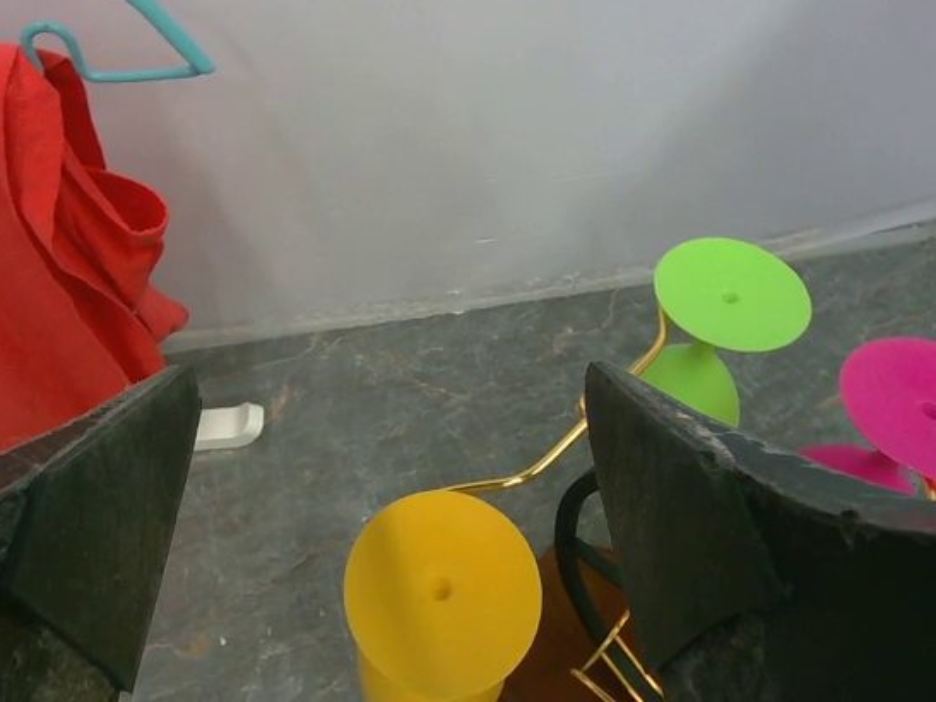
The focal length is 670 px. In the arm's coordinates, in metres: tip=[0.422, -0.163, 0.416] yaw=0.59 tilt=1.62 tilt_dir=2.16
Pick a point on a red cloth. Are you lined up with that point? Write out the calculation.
Red cloth: at (2, 309)
Spot straight below the gripper: (392, 588)
Error right in the picture ≈ -0.224 m
Error up in the picture ≈ 0.165 m
Picture right, in the arm's axes = (cos(yaw), sin(yaw)) = (cos(0.59), sin(0.59)) = (0.831, 0.556)
Picture up, in the arm's axes = (-sin(yaw), cos(yaw)) = (-0.556, 0.831)
Move = error right × picture right + error up × picture up = -0.224 × (0.831, 0.556) + 0.165 × (-0.556, 0.831) = (-0.278, 0.013) m
Target = tip + move = (0.422, -0.163) + (-0.278, 0.013) = (0.144, -0.150) m
Length of the move = √((-0.278)² + 0.013²) = 0.278 m
Lined up (within 0.02 m)? 0.278 ≥ 0.02, so no
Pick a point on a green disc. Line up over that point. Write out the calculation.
Green disc: at (728, 291)
Spot straight below the gripper: (392, 588)
Error right in the picture ≈ 0.175 m
Error up in the picture ≈ 0.144 m
Picture right, in the arm's axes = (cos(yaw), sin(yaw)) = (cos(0.59), sin(0.59)) = (0.831, 0.556)
Picture up, in the arm's axes = (-sin(yaw), cos(yaw)) = (-0.556, 0.831)
Move = error right × picture right + error up × picture up = 0.175 × (0.831, 0.556) + 0.144 × (-0.556, 0.831) = (0.065, 0.217) m
Target = tip + move = (0.422, -0.163) + (0.065, 0.217) = (0.487, 0.054) m
Length of the move = √(0.065² + 0.217²) = 0.227 m
Lined up before moving (within 0.02 m)? 0.227 ≥ 0.02, so no
